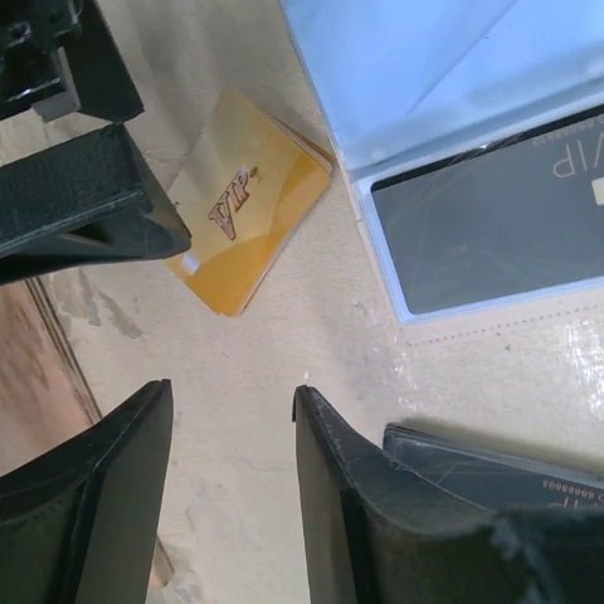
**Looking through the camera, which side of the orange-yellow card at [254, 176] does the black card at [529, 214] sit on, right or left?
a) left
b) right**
b

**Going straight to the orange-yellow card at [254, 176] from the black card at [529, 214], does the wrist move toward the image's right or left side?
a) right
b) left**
b

